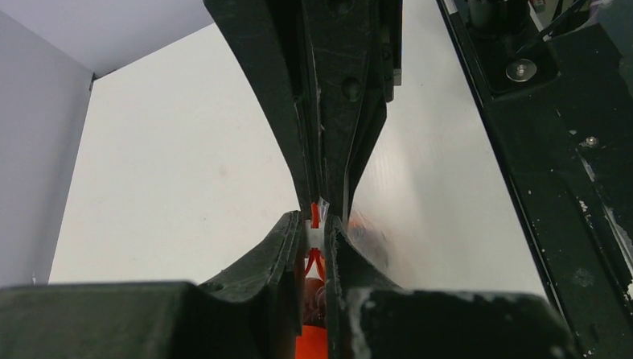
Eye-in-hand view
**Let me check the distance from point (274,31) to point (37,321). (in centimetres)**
I get 11.1 cm.

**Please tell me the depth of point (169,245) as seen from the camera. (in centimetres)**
Somewhere near 50.5 cm.

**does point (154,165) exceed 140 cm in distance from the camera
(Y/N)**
N.

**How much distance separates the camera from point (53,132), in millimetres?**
Approximately 699 mm.

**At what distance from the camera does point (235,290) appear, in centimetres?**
Its depth is about 6.9 cm.

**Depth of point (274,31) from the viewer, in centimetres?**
It's about 12.2 cm away.

